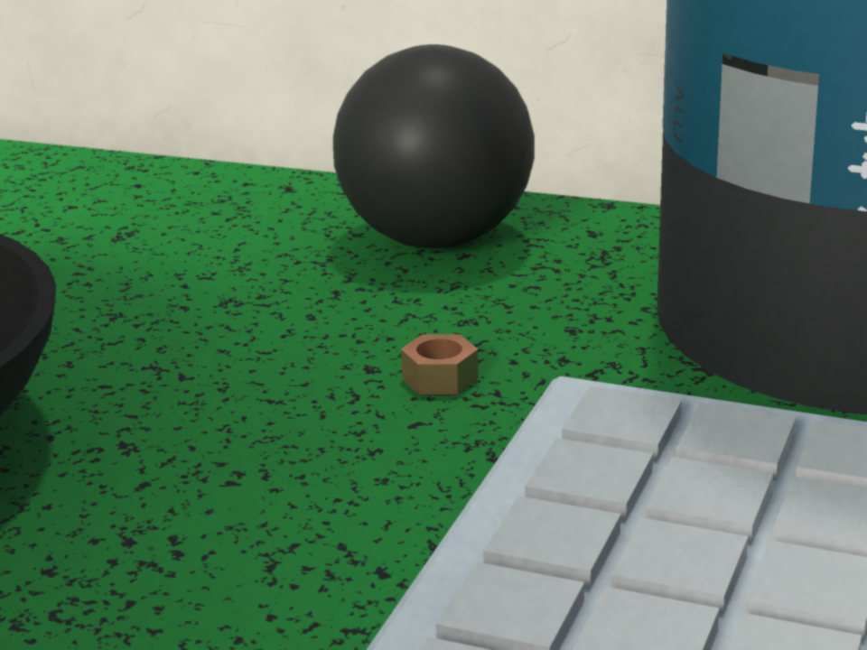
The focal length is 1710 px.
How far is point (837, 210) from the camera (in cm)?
30.0
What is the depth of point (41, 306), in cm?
30.2
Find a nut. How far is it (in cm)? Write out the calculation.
Position in the image: (439, 365)
Opposite edges: (402, 365), (477, 365)
Size in pixels = 477 - 402 = 75 px
Real size ≈ 1.4 cm
Distance from the camera = focal length × real size / size in pixels = 1710 × 1.4 / 75 = 31.9 cm
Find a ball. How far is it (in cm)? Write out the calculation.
Position in the image: (433, 146)
Opposite edges: (433, 44), (433, 247)
Size in pixels = 247 - 44 = 203 px
Real size ≈ 4.4 cm
Distance from the camera = focal length × real size / size in pixels = 1710 × 4.4 / 203 = 37.1 cm
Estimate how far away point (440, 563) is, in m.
0.249
